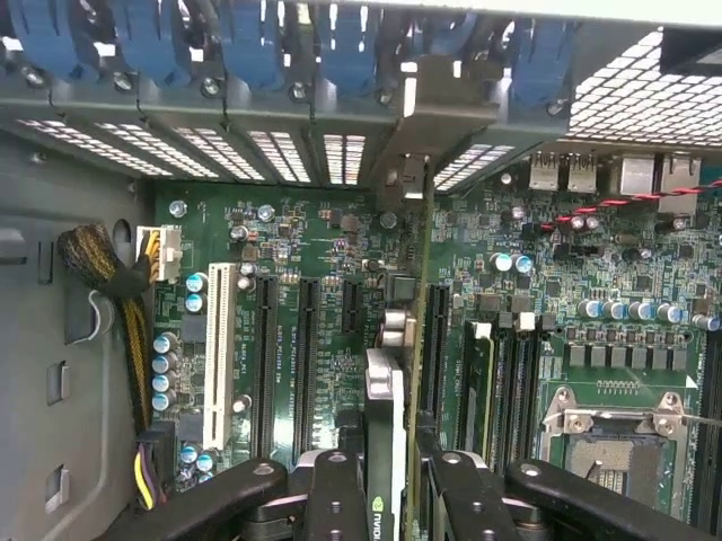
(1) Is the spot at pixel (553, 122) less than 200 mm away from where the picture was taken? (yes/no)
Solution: yes
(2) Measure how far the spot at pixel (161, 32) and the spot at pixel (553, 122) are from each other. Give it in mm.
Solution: about 90 mm
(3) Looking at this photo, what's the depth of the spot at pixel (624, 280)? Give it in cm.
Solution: about 22 cm
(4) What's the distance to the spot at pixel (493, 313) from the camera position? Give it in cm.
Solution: about 22 cm
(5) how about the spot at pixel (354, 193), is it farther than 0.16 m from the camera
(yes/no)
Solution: yes
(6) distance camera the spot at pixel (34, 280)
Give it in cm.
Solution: about 14 cm
